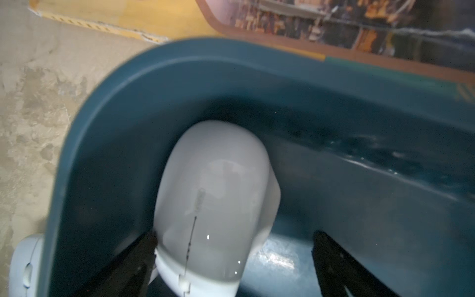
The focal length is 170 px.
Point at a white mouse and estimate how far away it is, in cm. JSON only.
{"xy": [213, 192], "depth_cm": 7.9}
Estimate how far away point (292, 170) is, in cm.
10.3
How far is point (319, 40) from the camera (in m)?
0.09
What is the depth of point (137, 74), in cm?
5.2
